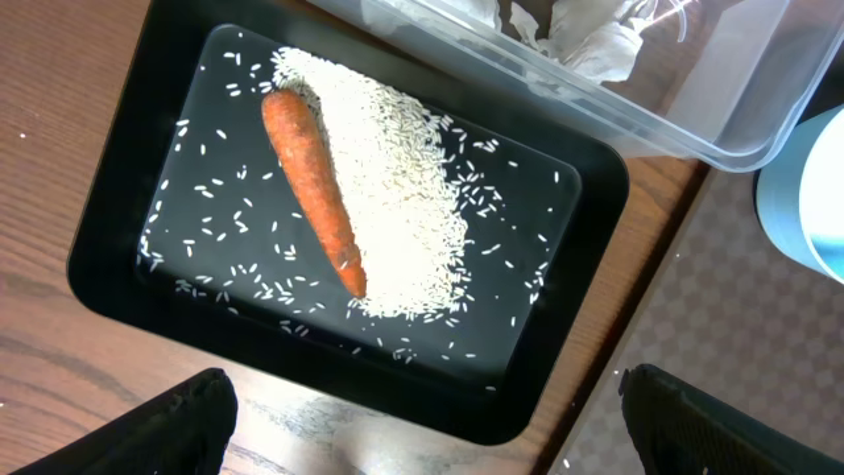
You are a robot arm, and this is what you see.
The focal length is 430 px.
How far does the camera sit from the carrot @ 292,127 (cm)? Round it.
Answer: That's 24 cm.
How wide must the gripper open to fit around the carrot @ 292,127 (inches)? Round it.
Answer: Roughly 1 in.
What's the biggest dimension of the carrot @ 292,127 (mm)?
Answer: Best guess, 128 mm.
